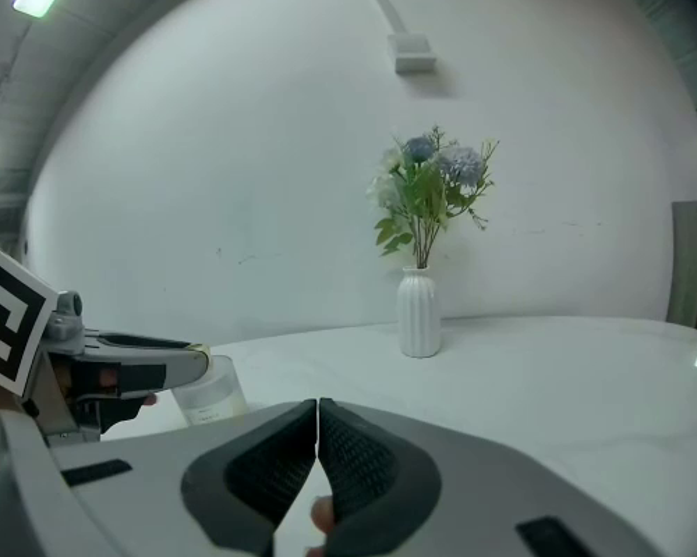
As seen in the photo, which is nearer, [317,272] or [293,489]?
[293,489]

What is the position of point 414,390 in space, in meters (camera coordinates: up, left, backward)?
(-0.125, -0.077, -0.217)

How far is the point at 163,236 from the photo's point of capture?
45.9cm

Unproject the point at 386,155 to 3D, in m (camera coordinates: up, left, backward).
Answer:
(0.165, -0.054, -0.265)

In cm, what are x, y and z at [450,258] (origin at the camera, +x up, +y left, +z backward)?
(4.1, -20.0, -39.8)

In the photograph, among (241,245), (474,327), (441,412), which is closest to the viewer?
(441,412)

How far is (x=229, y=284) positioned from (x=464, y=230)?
52.5cm

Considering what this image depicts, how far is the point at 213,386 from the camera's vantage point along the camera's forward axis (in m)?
0.141

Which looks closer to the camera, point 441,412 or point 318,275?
point 441,412

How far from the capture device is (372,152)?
1.265 ft

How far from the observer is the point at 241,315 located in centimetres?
46.1

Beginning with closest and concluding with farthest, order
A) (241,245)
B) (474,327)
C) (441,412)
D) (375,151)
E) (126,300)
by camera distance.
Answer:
(441,412) < (474,327) < (375,151) < (241,245) < (126,300)

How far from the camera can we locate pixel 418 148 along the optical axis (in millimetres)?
247

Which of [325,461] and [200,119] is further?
[200,119]

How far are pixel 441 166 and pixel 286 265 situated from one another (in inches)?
13.09

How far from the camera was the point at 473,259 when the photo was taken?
394 millimetres

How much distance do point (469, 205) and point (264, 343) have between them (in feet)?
1.399

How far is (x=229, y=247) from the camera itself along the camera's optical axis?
0.443 meters

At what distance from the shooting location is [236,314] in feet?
1.518

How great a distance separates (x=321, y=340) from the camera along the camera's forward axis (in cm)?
38.1

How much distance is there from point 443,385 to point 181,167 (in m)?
0.720

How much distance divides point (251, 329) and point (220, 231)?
24.7cm

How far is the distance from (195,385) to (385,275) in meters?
0.357
